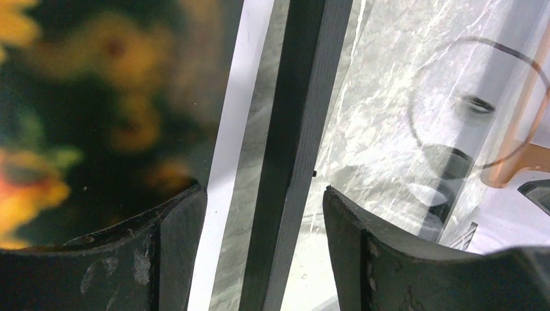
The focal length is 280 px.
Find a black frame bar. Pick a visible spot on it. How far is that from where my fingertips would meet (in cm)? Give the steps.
Where the fingertips would meet: pixel (262, 190), depth ≈ 14.9 cm
Black frame bar: pixel (318, 19), depth ≈ 13.2 cm
Forward = object depth - fingertip depth = 13.2 - 14.9 = -1.7 cm
Right of the fingertips ≈ 2.7 cm
Down from the fingertips ≈ -8.3 cm
Straight-line distance = sqrt(forward^2 + right^2 + down^2) = sqrt((-1.7)^2 + 2.7^2 + (-8.3)^2) = 8.9 cm
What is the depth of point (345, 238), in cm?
10.3
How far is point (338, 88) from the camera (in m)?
0.190
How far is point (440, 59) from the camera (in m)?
0.264
